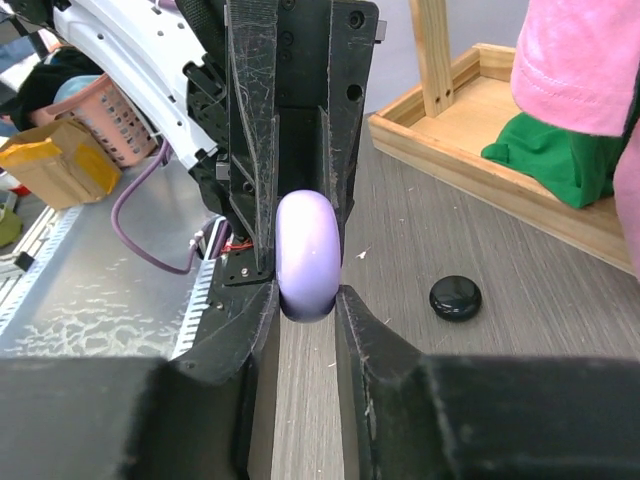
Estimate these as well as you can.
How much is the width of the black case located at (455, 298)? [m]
0.05 m
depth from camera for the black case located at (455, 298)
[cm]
38 cm
